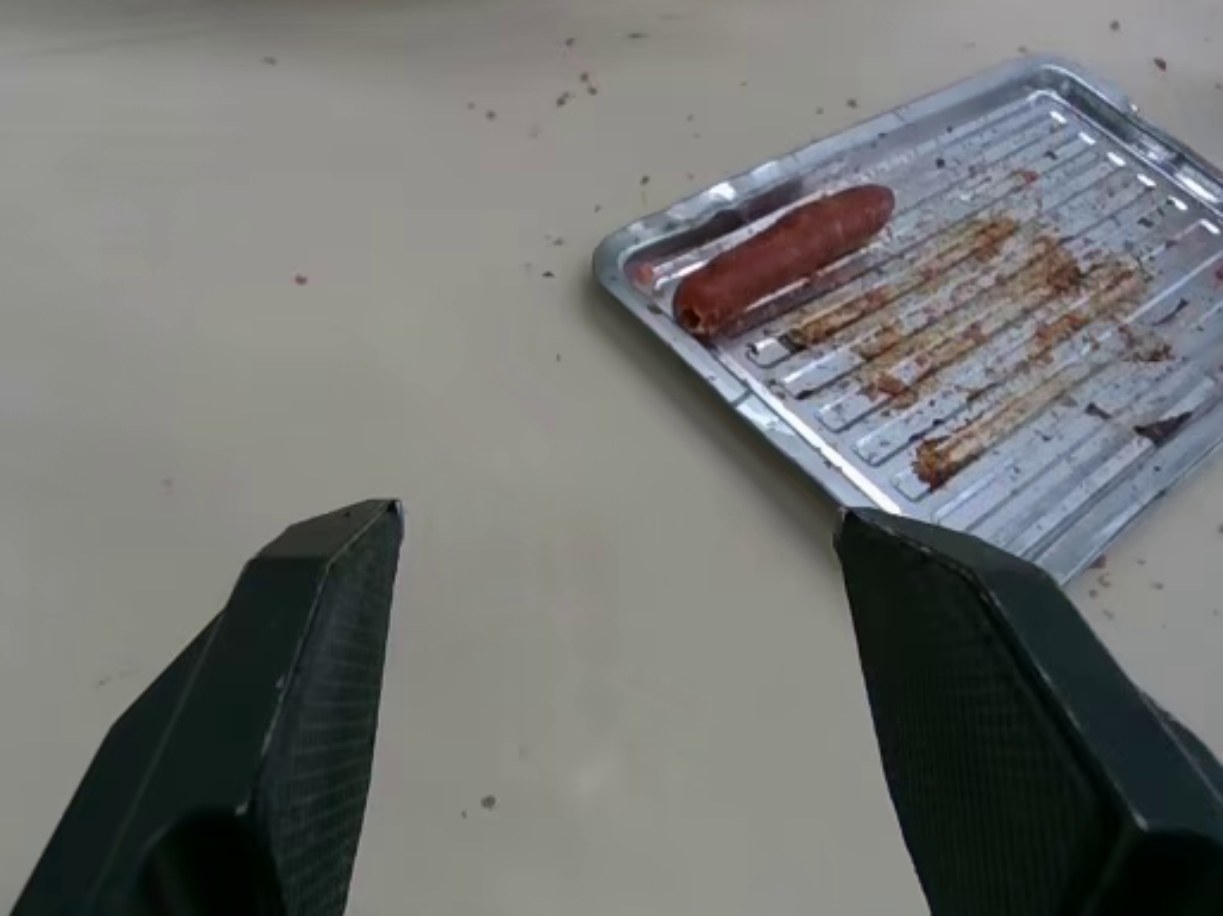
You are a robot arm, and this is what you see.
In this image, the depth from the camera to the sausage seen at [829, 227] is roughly 26.9 centimeters.
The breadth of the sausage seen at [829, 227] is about 1.7 centimeters.
